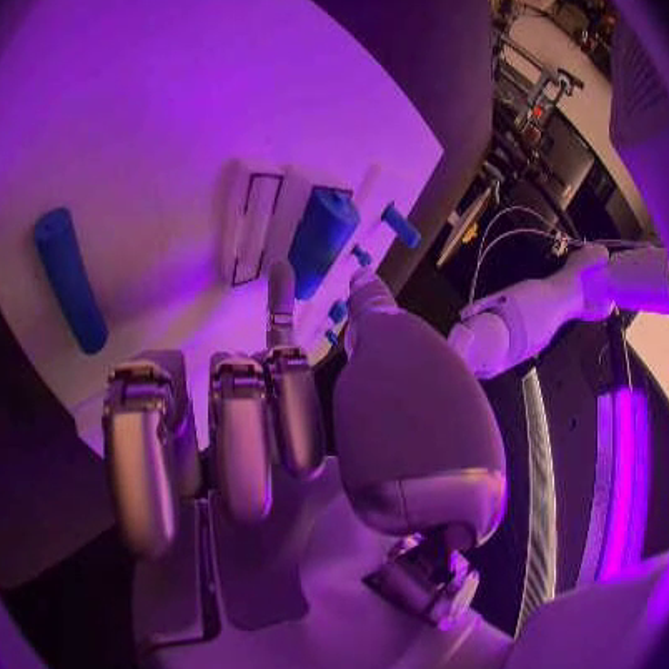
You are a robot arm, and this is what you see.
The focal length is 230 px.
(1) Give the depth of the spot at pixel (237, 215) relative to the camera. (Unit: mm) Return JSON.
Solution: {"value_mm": 94}
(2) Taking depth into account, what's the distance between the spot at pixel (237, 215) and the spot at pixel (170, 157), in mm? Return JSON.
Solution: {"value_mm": 38}
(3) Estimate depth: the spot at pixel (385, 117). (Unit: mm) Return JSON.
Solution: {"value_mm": 130}
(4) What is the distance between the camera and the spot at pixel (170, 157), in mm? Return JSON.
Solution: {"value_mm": 60}
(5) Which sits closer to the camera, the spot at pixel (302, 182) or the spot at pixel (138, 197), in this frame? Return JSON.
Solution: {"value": "spot at pixel (138, 197)"}
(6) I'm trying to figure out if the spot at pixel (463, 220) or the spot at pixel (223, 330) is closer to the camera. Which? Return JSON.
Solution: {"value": "spot at pixel (223, 330)"}
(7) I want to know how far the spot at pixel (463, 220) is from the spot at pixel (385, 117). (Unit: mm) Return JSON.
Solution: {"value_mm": 1696}
